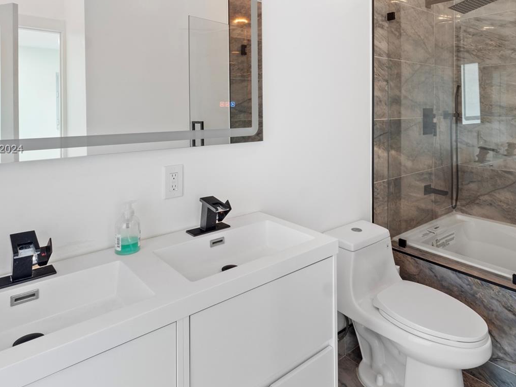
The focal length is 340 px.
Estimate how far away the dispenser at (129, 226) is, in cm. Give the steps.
Edge pixels: (129, 202), (127, 255)
Physical span: about 17.7 cm
Span in pixels = sqrt((129 - 127)^2 + (255 - 202)^2) = 53 px
Distance from the camera = focal length * physical span / span in pixels = 340 * 17.7 / 53 = 113.5 cm
